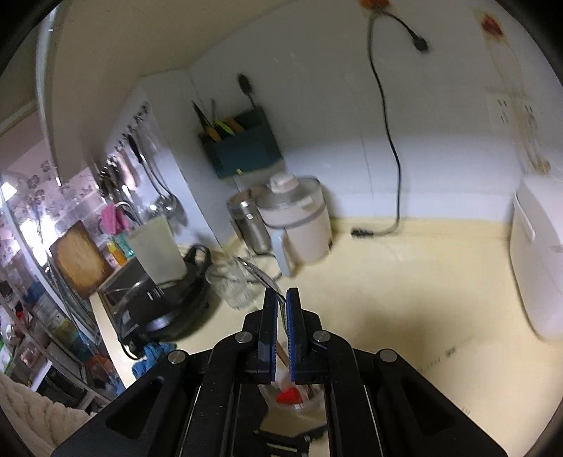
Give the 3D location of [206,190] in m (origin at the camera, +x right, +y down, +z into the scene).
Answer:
(-0.226, -0.155, 0.641)

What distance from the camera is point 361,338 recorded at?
343 mm

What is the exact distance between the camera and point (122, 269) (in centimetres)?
104.3

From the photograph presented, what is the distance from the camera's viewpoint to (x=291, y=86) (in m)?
0.438

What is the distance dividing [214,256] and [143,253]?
0.847ft

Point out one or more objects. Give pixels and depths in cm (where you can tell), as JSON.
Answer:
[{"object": "glass jar", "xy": [234, 281]}, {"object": "white rice cooker", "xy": [538, 260]}, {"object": "thin metal spoon", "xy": [260, 274]}, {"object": "red spoon", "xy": [289, 395], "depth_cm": 17.1}]

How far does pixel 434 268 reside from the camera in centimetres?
39.1

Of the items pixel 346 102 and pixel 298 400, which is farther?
pixel 346 102

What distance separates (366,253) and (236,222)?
0.376m

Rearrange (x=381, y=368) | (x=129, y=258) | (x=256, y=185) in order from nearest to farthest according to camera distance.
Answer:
(x=381, y=368)
(x=256, y=185)
(x=129, y=258)

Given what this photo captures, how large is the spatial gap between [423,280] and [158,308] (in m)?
0.617

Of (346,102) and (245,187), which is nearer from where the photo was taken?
(346,102)

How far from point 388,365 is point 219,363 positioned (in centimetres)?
6.1

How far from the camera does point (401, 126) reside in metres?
0.374

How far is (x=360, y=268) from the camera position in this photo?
1.600 ft

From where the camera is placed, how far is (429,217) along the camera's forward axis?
0.460 meters

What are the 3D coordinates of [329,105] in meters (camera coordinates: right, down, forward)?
(0.120, -0.315, 0.429)

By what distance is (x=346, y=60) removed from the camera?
336 millimetres
